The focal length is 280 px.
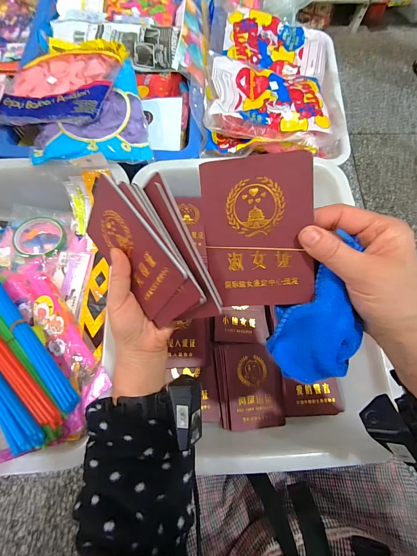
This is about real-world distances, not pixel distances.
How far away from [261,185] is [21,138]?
1.689 ft

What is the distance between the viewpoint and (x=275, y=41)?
0.582m

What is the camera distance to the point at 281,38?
588 millimetres

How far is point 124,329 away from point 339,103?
0.579m

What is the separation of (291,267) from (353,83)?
168.0 centimetres

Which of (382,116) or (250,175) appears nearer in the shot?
(250,175)

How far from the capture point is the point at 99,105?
0.471 meters

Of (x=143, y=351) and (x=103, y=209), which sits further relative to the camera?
(x=143, y=351)

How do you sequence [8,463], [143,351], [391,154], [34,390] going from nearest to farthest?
[143,351]
[8,463]
[34,390]
[391,154]

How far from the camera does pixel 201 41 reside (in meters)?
0.534

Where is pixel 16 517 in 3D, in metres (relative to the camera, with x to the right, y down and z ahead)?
(-0.586, 0.731, 0.858)

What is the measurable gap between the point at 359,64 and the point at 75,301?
1.806m

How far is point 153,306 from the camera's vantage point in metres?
0.279

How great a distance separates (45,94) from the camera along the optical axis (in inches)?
19.50

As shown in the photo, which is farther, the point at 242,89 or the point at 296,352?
the point at 242,89

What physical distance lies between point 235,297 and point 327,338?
0.255 ft

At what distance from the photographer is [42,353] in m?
0.397

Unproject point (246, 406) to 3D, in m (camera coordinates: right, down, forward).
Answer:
(0.058, 0.195, 0.428)

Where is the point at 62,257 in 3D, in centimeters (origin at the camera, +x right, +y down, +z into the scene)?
(-25.8, -3.5, 49.6)

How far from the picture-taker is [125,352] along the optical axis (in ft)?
0.947

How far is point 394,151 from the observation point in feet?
4.252

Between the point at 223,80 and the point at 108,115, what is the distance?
212 mm

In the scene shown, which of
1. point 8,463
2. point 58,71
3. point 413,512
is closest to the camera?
point 8,463
